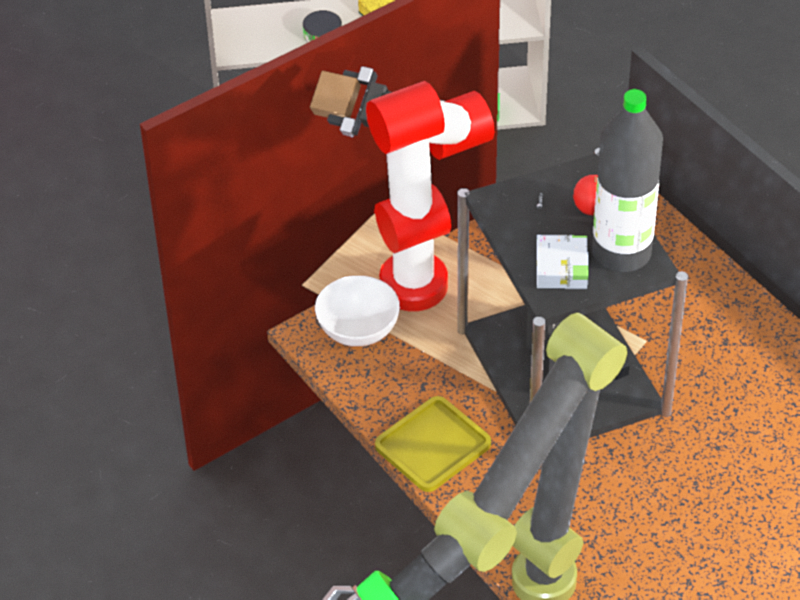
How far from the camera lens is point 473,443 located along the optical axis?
347.4 centimetres

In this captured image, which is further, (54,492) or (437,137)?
(54,492)

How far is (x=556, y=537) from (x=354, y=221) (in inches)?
44.80

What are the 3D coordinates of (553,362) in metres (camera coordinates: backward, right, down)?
(-3.477, 0.240, 0.098)

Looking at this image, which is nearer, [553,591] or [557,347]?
[557,347]

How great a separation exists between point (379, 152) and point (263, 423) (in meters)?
0.648

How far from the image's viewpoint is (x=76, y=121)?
501.2 centimetres

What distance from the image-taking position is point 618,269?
327.5cm

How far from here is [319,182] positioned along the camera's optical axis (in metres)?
4.024

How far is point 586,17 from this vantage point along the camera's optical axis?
5218 mm

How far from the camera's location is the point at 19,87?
508.9 cm

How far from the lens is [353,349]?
361.0 cm

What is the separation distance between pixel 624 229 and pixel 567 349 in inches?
12.96

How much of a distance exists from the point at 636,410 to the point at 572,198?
0.364m

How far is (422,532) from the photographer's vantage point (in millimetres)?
4247

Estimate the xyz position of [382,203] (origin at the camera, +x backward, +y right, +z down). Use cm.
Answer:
(-354.4, -2.8, -15.4)

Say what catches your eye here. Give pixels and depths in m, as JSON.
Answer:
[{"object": "tray", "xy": [433, 443], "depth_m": 3.476}, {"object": "bottle", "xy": [627, 187], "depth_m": 3.145}]

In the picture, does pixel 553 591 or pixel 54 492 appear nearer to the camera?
pixel 553 591
